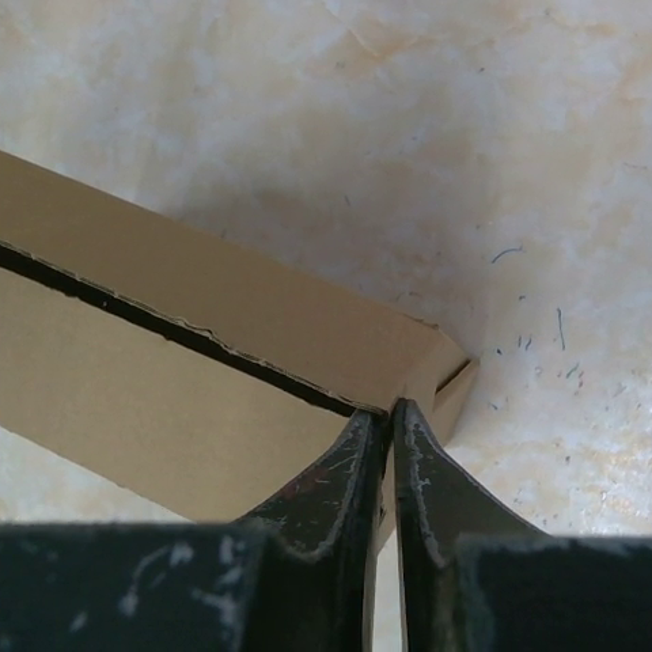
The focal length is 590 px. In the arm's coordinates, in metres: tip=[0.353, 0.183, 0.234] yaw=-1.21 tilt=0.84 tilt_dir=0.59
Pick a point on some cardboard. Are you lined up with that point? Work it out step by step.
Cardboard: at (177, 360)
Where the gripper would land if lowered straight down: (480, 345)
Offset right in the image ≈ -0.075 m
Offset up in the image ≈ 0.008 m (measured parallel to the ground, though from here the point appears below the landing spot)
Image right, in the arm's axes = (cos(yaw), sin(yaw)) = (cos(-1.21), sin(-1.21)) = (0.353, -0.936)
Image up, in the arm's axes = (-sin(yaw), cos(yaw)) = (0.936, 0.353)
Move = offset right · image right + offset up · image up = -0.075 · (0.353, -0.936) + 0.008 · (0.936, 0.353) = (-0.019, 0.073) m
New position = tip + move = (0.353, 0.183) + (-0.019, 0.073) = (0.334, 0.256) m
Length of the move = √((-0.019)² + 0.073²) = 0.075 m
Lined up (within 0.02 m)? 0.075 ≥ 0.02, so no
